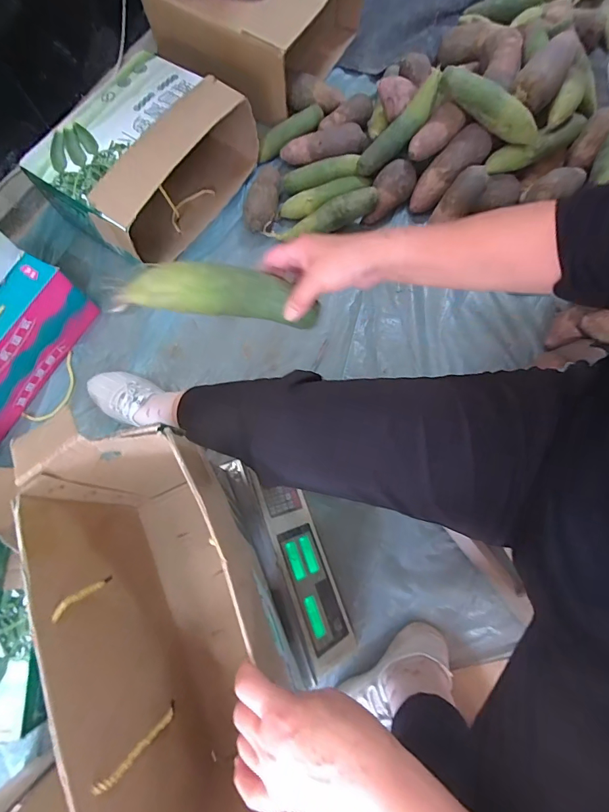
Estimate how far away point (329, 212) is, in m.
0.775
